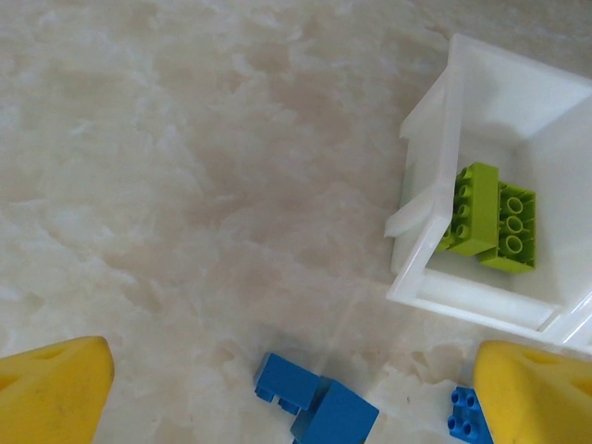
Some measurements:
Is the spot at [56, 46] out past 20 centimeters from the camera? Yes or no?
yes

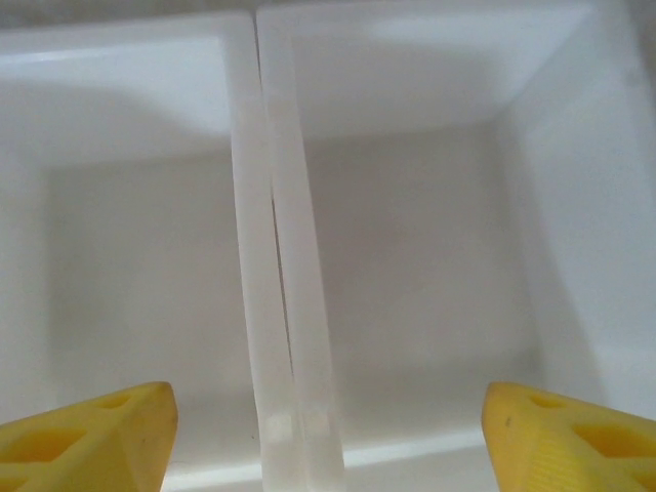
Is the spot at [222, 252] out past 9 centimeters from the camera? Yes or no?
yes

